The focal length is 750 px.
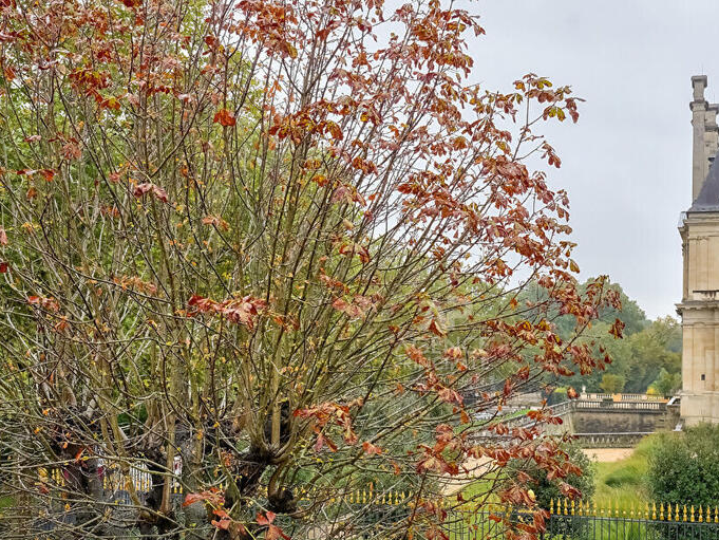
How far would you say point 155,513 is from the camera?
2.66 metres

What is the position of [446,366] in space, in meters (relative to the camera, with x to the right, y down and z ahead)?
(0.37, 0.41, 3.11)

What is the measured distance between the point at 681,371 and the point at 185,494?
1212 centimetres

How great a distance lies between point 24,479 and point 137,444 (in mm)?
591

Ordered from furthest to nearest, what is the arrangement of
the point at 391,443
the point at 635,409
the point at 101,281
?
the point at 635,409 > the point at 391,443 > the point at 101,281

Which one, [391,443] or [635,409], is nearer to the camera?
[391,443]

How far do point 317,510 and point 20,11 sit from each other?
2.15 metres

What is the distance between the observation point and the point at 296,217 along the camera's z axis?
2979mm

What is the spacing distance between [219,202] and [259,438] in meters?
1.13

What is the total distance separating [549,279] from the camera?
2877 mm

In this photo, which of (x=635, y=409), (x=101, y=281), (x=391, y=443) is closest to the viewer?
(x=101, y=281)

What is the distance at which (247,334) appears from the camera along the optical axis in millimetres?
2587

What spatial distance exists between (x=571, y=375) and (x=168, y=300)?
151cm

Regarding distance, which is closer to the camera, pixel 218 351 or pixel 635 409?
pixel 218 351

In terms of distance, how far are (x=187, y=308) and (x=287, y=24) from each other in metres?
1.18

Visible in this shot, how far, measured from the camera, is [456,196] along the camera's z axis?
9.42 feet

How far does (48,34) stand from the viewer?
2985 mm

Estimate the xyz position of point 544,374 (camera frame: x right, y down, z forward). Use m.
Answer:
(0.74, 0.42, 2.93)

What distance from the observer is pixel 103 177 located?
2705mm

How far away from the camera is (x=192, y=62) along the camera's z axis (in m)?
2.99

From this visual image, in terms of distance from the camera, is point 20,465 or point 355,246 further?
point 20,465

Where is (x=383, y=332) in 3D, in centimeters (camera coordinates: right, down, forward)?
(9, 23, 274)

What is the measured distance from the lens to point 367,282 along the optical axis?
2.55 meters
